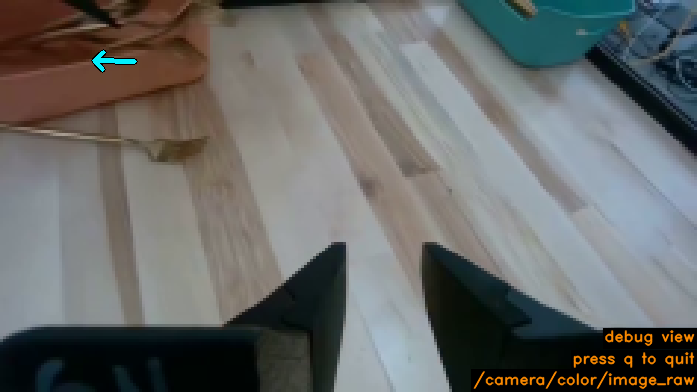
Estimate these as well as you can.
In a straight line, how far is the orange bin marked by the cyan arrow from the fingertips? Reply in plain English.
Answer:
Distance from the claw tips to the orange bin marked by the cyan arrow is estimated at 0.302 m.
